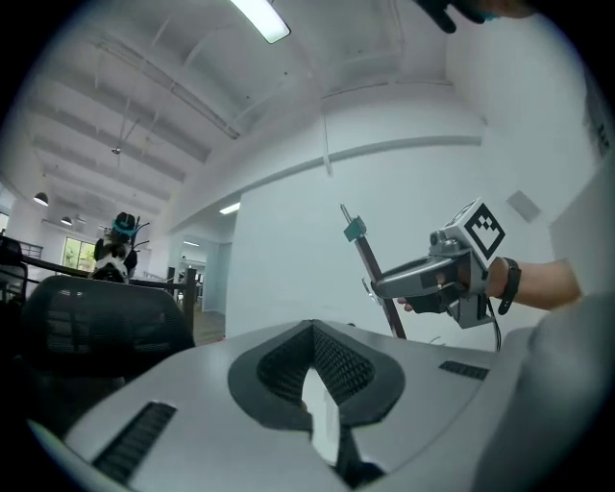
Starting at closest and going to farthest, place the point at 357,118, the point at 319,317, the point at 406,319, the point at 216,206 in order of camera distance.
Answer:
the point at 406,319, the point at 319,317, the point at 357,118, the point at 216,206

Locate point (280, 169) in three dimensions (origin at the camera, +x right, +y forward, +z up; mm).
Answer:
(-276, 1220, 707)

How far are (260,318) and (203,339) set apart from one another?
2110 millimetres

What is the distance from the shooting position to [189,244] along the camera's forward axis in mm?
3870

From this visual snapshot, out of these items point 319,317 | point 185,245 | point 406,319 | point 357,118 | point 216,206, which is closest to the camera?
point 406,319

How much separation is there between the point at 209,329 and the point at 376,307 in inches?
134.38

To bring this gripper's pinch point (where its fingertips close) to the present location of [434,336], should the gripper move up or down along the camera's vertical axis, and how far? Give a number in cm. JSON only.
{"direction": "down", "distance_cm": 40.6}

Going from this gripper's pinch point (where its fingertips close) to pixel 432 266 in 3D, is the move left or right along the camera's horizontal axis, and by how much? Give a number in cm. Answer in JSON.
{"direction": "right", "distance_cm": 13.9}

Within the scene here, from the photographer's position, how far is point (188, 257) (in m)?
3.922

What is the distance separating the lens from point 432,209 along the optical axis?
68.6cm

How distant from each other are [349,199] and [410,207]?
38.8cm

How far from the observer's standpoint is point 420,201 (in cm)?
72.6

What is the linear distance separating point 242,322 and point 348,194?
130.2 cm

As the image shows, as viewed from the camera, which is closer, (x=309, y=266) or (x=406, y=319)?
(x=406, y=319)

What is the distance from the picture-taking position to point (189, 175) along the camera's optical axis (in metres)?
2.851

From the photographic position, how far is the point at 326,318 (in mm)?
811

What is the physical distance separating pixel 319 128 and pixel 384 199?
37.19 inches

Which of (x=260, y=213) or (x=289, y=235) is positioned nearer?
(x=289, y=235)

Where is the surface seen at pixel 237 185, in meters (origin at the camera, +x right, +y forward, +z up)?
(-0.826, 1.486, 0.698)

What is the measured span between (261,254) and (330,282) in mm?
605

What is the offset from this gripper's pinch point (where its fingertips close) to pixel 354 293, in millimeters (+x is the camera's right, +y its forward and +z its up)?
(239, 673, -211)

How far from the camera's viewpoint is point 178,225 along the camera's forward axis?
237.9 cm

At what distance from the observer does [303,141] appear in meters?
1.181

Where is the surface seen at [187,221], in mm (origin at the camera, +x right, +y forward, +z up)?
(-2311, 2250, 483)

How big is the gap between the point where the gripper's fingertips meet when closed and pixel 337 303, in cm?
76.5

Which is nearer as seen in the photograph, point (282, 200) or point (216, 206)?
point (282, 200)

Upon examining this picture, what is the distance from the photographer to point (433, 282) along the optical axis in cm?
14.0
